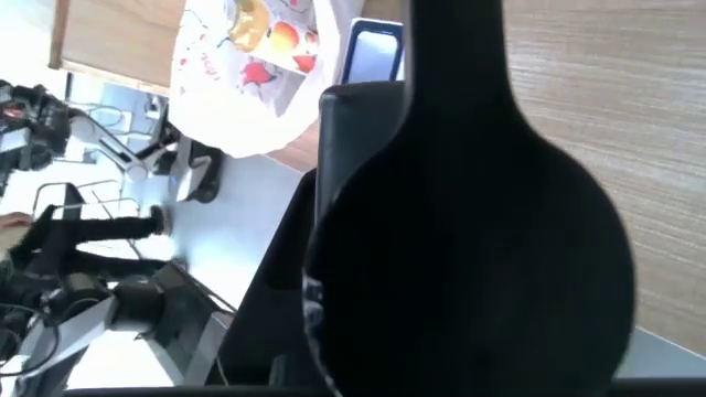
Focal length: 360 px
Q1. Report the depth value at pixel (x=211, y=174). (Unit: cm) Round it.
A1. Depth: 198 cm.

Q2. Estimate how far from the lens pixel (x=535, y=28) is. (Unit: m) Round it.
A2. Approximately 0.35 m.

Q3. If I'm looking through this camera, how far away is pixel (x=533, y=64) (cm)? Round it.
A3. Estimated at 35 cm.

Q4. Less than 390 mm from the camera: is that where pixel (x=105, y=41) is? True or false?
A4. False.

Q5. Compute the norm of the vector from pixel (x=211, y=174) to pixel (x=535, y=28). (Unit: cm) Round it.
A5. Best guess: 189 cm.

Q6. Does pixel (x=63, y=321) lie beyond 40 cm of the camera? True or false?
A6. True.

